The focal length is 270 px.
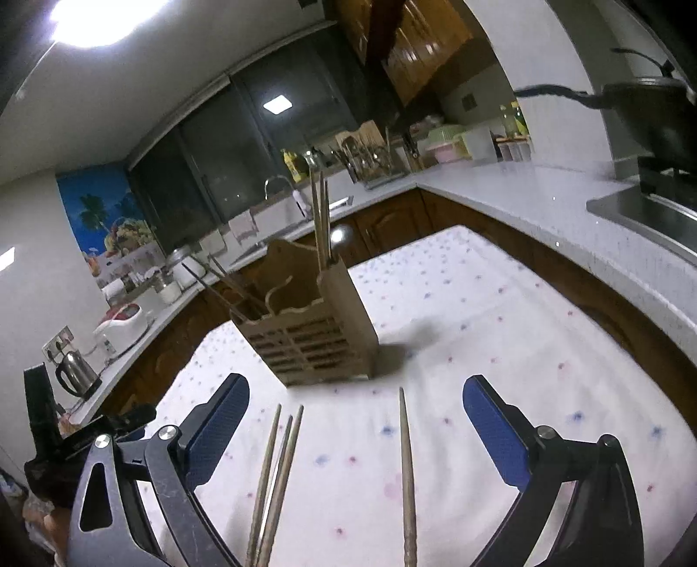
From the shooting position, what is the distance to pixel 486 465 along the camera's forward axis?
0.158 meters

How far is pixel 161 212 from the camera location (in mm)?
1911

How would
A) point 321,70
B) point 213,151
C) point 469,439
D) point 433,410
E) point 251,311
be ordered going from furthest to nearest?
point 213,151 > point 321,70 > point 251,311 > point 433,410 > point 469,439

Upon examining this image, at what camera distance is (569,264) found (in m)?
0.280

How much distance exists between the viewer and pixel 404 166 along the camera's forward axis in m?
1.570

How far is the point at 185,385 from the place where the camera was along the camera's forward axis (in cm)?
49.6

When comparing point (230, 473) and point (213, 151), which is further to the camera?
point (213, 151)

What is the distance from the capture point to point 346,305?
289 millimetres

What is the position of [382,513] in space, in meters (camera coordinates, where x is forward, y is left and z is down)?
(0.161, -0.022, 0.168)

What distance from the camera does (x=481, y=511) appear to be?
0.128 metres

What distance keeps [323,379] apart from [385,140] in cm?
159.3

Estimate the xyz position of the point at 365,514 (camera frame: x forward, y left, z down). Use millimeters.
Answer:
(165, -9, 174)

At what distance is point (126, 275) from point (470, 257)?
213.4 centimetres

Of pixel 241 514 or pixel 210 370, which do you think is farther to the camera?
pixel 210 370

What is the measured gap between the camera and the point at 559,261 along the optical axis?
30.6 centimetres

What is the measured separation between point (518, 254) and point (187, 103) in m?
2.494

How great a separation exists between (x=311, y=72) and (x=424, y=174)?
4.121 feet

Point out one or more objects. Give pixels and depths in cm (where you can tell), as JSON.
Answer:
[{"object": "kettle", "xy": [76, 375]}, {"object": "single chopstick", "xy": [407, 476], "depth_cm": 18.3}]
